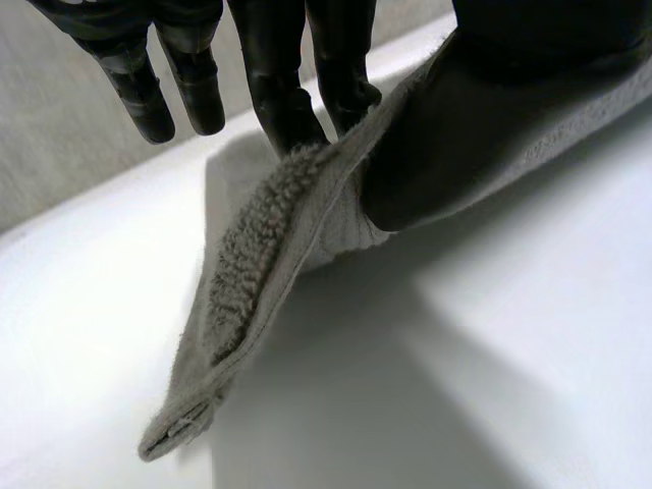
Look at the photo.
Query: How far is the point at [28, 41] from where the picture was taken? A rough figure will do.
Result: Roughly 0.52 meters
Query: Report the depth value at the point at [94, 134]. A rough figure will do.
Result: Roughly 0.59 meters
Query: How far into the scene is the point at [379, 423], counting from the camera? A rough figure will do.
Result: Roughly 0.22 meters
